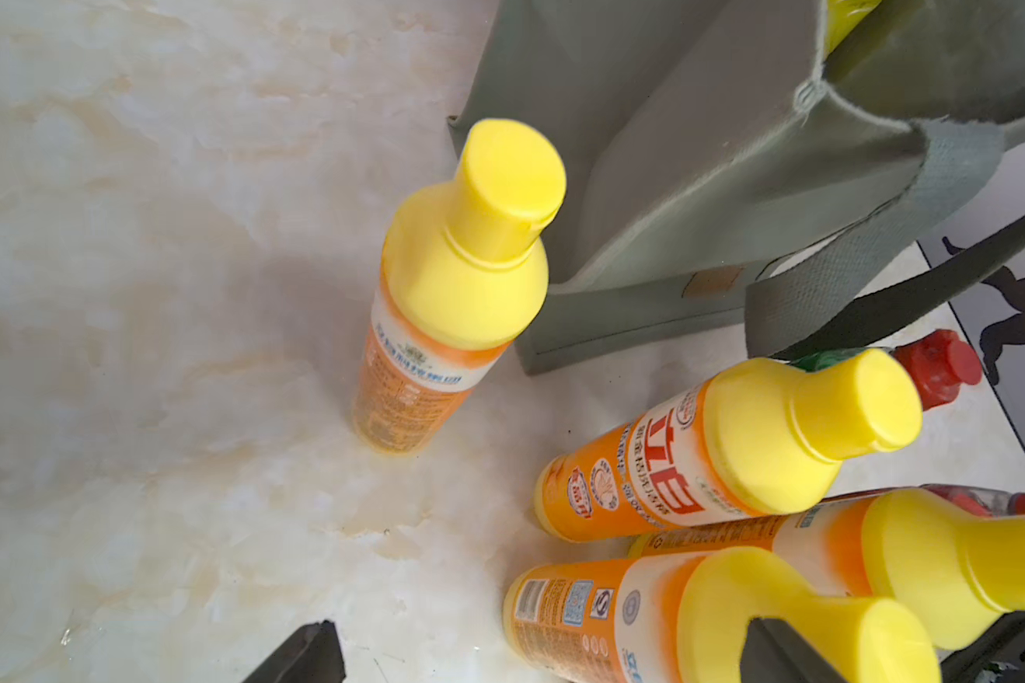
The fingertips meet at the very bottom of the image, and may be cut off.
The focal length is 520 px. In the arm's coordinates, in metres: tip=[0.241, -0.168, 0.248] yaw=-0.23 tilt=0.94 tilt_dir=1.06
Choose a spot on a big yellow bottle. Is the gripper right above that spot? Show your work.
Big yellow bottle: pixel (461, 292)
Spot straight below the gripper: (392, 624)
Error right in the picture ≈ -0.013 m, ignoring height (the point only appears right of the landing spot because of the viewpoint)
Error up in the picture ≈ 0.086 m
Picture right, in the arm's axes = (cos(yaw), sin(yaw)) = (cos(-0.23), sin(-0.23)) = (0.974, -0.228)
Picture up, in the arm's axes = (-sin(yaw), cos(yaw)) = (0.228, 0.974)
Move = error right × picture right + error up × picture up = -0.013 × (0.974, -0.228) + 0.086 × (0.228, 0.974) = (0.007, 0.087) m
Goal = tip + move = (0.241, -0.168) + (0.007, 0.087) = (0.248, -0.081) m
Length of the move = √(0.007² + 0.087²) = 0.087 m
Lined up (within 0.02 m)? 0.087 ≥ 0.02, so no
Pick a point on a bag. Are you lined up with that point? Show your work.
Bag: pixel (963, 53)
Spot straight below the gripper: (392, 624)
Error right in the picture ≈ 0.263 m
Error up in the picture ≈ 0.279 m
Picture right, in the arm's axes = (cos(yaw), sin(yaw)) = (cos(-0.23), sin(-0.23)) = (0.974, -0.228)
Picture up, in the arm's axes = (-sin(yaw), cos(yaw)) = (0.228, 0.974)
Move = error right × picture right + error up × picture up = 0.263 × (0.974, -0.228) + 0.279 × (0.228, 0.974) = (0.320, 0.212) m
Goal = tip + move = (0.241, -0.168) + (0.320, 0.212) = (0.561, 0.044) m
Length of the move = √(0.320² + 0.212²) = 0.384 m
Lined up (within 0.02 m)? 0.384 ≥ 0.02, so no
